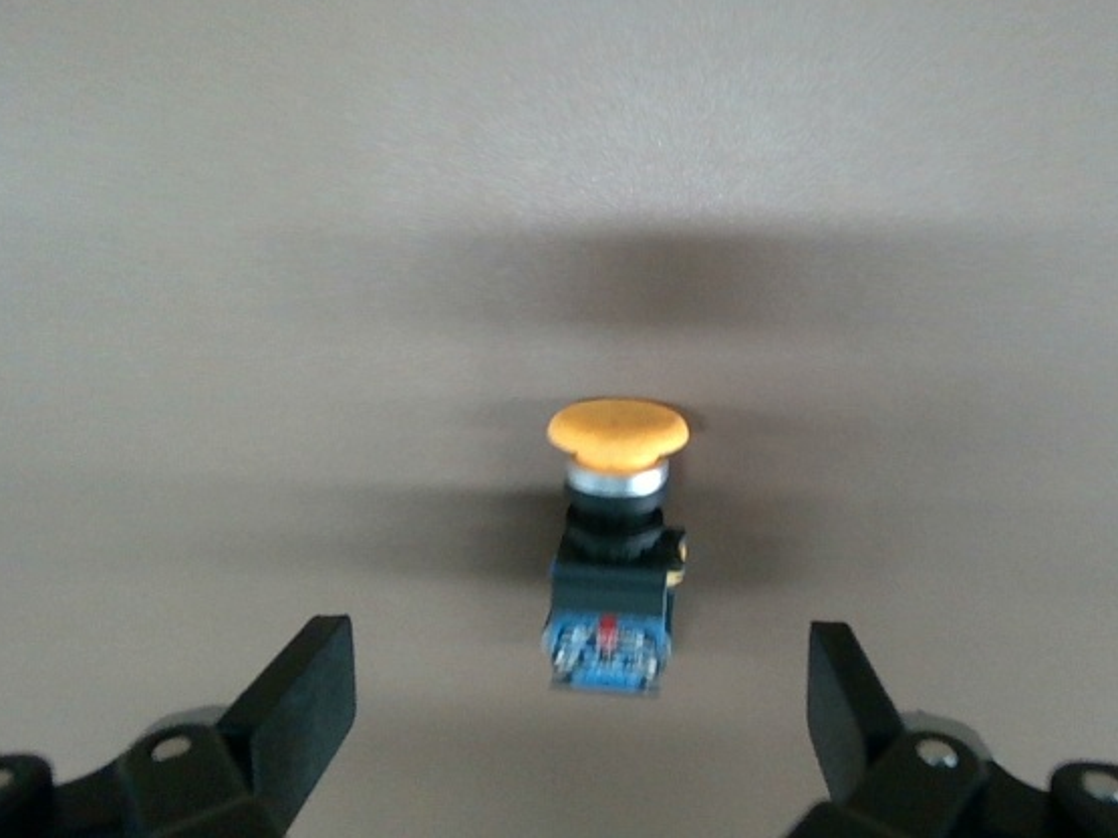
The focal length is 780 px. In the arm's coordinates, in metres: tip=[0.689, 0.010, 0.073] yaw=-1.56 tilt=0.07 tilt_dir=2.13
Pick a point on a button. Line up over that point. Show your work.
Button: at (615, 476)
Spot straight below the gripper: (610, 544)
Offset right in the picture ≈ 0.002 m
Offset up in the picture ≈ 0.020 m
Picture right, in the arm's axes = (cos(yaw), sin(yaw)) = (cos(-1.56), sin(-1.56)) = (0.011, -1.000)
Picture up, in the arm's axes = (-sin(yaw), cos(yaw)) = (1.000, 0.011)
Move = offset right · picture right + offset up · picture up = 0.002 · (0.011, -1.000) + 0.020 · (1.000, 0.011) = (0.020, -0.002) m
Target = tip + move = (0.689, 0.010) + (0.020, -0.002) = (0.709, 0.008) m
Length of the move = √(0.020² + (-0.002)²) = 0.02010 m
Lined up before the move (within 0.02 m)? 0.02010 ≥ 0.02, so no
